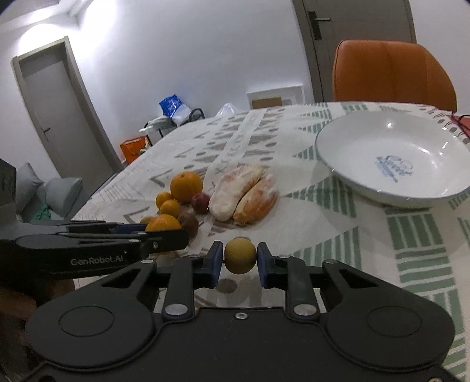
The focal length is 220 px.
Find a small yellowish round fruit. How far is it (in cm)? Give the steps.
Pixel: (239, 255)
Edge pixels: (240, 237), (240, 274)
Span in pixels = 274 - 237 = 37 px
Physical span ≈ 2.2 cm
Depth = focal length × physical span / span in pixels = 220 × 2.2 / 37 = 13.1 cm
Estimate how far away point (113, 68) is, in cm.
180.8
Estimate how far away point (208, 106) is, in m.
1.846
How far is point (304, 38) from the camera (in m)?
1.231
